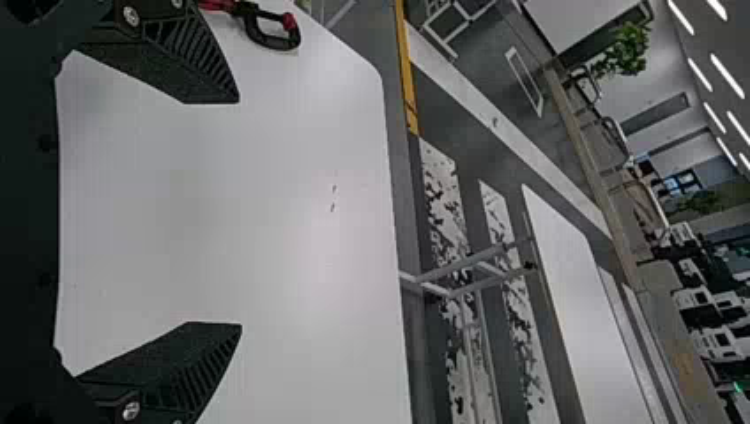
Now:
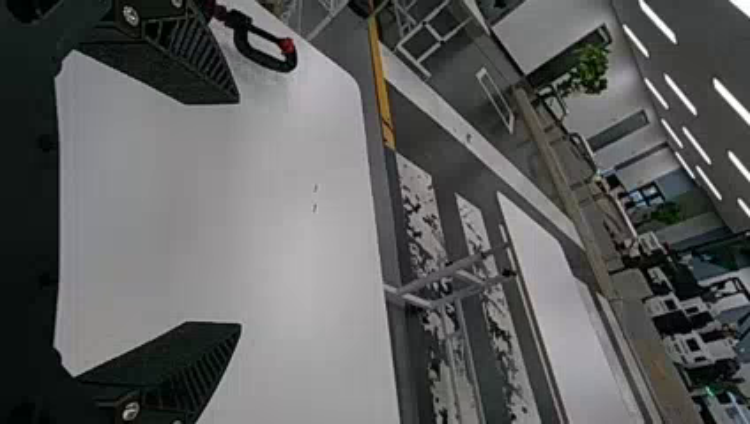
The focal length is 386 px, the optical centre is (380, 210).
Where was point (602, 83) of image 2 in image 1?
[640, 64]
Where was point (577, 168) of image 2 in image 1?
[608, 154]
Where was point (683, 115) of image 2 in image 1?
[729, 99]
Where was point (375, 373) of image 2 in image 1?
[389, 378]
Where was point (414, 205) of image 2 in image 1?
[436, 192]
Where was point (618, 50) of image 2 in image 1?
[660, 28]
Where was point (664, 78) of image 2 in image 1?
[710, 59]
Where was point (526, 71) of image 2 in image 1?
[558, 50]
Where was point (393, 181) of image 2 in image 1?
[415, 167]
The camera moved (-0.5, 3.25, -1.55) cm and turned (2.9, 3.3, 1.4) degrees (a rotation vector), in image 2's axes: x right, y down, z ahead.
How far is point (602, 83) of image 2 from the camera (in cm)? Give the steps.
Same point in image 1: (640, 64)
Lens distortion: small
Without the rotation = (640, 64) rotated by (-2.9, -3.3, -1.4) degrees = (602, 85)
Shift in y = 85 - 83 = 2 px, too small to triangulate
Depth by eye ~ 746.6 cm
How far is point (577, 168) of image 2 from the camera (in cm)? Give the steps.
Same point in image 1: (608, 154)
Lens distortion: small
Without the rotation = (608, 154) rotated by (-2.9, -3.3, -1.4) degrees = (577, 170)
Shift in y = 170 - 168 = 2 px, too small to triangulate
Depth by eye ~ 752.7 cm
